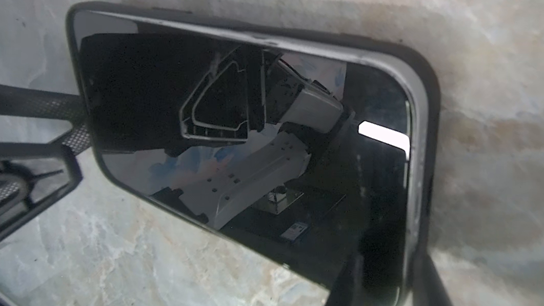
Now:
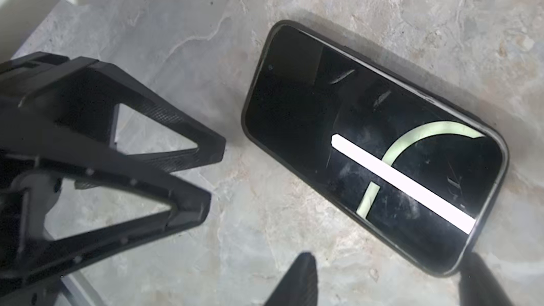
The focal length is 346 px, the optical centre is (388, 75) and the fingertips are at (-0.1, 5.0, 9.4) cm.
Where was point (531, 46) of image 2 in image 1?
out of view
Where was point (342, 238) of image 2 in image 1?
[276, 269]
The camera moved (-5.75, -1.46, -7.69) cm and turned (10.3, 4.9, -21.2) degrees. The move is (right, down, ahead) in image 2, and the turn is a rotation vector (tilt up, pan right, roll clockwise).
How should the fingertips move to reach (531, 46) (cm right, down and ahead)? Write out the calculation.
In image 1: out of view, so can't triangulate
Depth by eye: about 16.8 cm
Right of the camera = (x - centre x) * depth / focal length = (531 - 388) * 16.8 / 346 = 6.9 cm
Down from the camera = (y - centre y) * depth / focal length = (46 - 75) * 16.8 / 346 = -1.4 cm
Offset = (right, down, depth) - fingertips = (6.9, -1.4, 16.8) - (-0.1, 5.0, 9.4) = (7.0, -6.4, 7.4) cm
Between the fingers? no
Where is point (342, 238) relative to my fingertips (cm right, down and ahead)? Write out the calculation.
In image 1: (276, 269)
Lens distortion: small
With the camera's turn undone = (276, 269) rotated by (-10.3, -4.9, 21.2) degrees = (140, 299)
Disparity in x = 140 - 342 = -202 px
Pixels from centre = 140 - 388 = -248 px
Depth = (focal length * move right - pixels from centre * move ahead) / disparity = (346 * (-5.75) - (-248) * (-7.69)) / (-202) = (-1989.5 - 1907.12) / (-202) = -3896.62 / (-202) = 19.3 cm
Right of the camera: about -2.5 cm
Down from the camera: about 8.5 cm
Offset = (right, down, depth) - fingertips = (-2.5, 8.5, 19.3) - (-0.1, 5.0, 9.4) = (-2.4, 3.5, 9.9) cm
Between the fingers? no
